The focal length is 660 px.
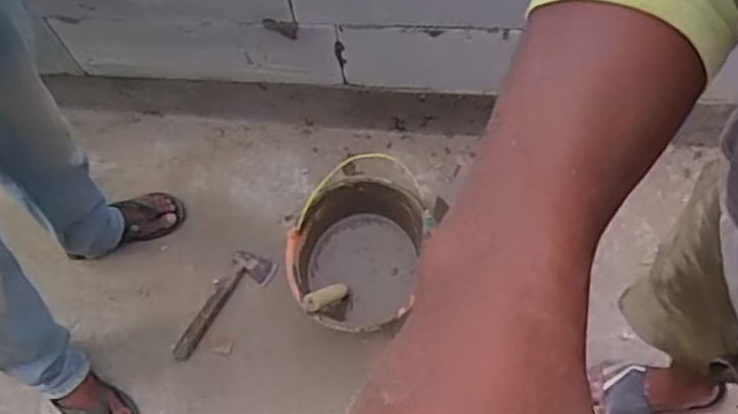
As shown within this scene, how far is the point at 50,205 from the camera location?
1.239m

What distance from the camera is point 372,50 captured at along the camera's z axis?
1387mm

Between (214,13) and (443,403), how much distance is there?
125.0cm

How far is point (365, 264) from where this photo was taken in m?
1.403

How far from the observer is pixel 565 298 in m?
0.217

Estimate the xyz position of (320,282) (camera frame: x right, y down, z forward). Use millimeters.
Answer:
(-103, 160, 1399)

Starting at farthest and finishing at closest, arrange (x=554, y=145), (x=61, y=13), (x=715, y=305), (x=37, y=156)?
(x=61, y=13)
(x=37, y=156)
(x=715, y=305)
(x=554, y=145)

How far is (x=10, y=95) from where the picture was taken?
95.8 centimetres

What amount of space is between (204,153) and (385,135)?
0.453 metres

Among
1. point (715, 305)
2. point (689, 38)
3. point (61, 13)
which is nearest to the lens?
point (689, 38)

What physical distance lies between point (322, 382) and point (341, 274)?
23.3cm

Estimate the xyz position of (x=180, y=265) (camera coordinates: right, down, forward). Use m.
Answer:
(-0.429, 0.134, 1.509)

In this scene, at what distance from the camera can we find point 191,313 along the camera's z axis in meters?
1.472

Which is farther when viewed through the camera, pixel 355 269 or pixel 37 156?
pixel 355 269

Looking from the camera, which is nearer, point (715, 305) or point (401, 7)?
point (715, 305)

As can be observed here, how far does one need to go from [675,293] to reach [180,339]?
3.315 feet

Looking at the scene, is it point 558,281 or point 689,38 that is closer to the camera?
point 558,281

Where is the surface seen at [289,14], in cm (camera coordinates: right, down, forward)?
(-16.2, -38.9, 133.8)

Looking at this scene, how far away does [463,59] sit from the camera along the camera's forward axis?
4.485 feet

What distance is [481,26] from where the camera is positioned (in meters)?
1.279

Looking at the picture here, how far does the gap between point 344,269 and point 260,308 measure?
0.220 metres

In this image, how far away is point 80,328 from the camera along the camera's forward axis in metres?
1.394

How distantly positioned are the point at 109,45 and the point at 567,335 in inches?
57.98
